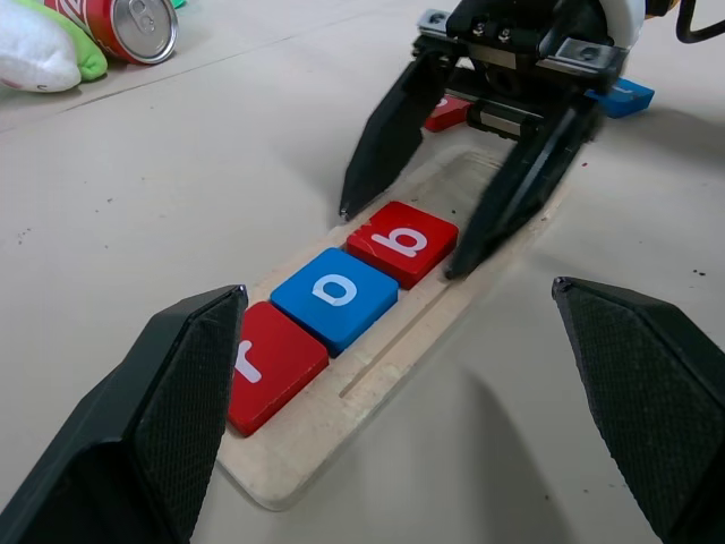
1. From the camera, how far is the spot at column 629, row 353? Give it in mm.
76mm
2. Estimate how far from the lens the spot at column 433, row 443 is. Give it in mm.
120mm
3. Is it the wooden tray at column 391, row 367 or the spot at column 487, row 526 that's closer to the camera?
the spot at column 487, row 526
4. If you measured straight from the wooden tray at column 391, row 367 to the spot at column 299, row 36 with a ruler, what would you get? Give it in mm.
331mm
